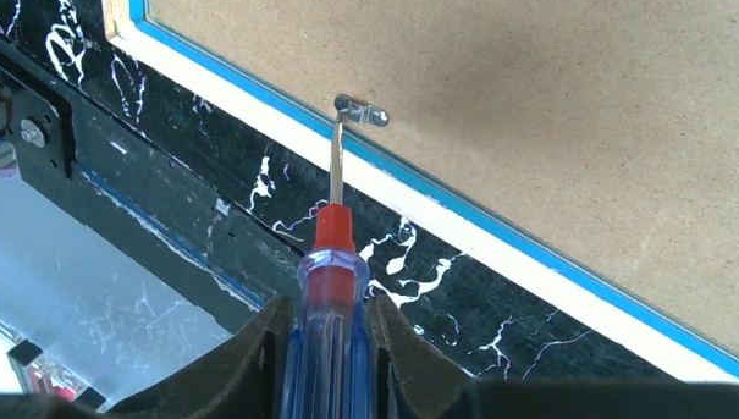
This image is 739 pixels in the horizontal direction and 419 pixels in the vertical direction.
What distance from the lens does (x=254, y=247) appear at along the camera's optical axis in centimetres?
30.7

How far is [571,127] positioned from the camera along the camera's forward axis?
0.171 meters

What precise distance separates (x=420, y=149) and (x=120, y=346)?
0.438 m

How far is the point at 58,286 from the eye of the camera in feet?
1.640

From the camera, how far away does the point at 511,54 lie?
16.7 cm

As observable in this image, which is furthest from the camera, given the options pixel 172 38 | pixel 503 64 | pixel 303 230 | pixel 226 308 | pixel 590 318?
pixel 226 308

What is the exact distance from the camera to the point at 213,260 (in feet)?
1.101

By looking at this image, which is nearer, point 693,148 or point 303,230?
point 693,148

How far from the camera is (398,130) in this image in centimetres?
20.3

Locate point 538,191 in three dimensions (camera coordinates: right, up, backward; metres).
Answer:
(0.059, 0.006, -0.189)

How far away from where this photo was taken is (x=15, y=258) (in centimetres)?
51.6

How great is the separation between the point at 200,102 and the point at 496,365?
0.641ft

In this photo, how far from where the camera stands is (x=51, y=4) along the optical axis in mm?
270

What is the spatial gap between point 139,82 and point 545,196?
207 millimetres

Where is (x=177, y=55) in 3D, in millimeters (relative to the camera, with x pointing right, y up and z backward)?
(-80, 64, -222)

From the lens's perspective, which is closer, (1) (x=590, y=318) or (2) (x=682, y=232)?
(2) (x=682, y=232)

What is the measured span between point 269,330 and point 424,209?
106 mm

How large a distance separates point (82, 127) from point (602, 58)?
29.9 cm

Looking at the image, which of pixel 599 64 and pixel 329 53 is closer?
pixel 599 64

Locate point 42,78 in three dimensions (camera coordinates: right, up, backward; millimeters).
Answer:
(-196, 78, -315)

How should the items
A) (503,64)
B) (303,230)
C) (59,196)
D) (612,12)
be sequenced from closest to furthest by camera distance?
1. (612,12)
2. (503,64)
3. (303,230)
4. (59,196)

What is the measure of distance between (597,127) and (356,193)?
0.358 ft

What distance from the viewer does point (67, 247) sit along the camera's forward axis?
0.434m
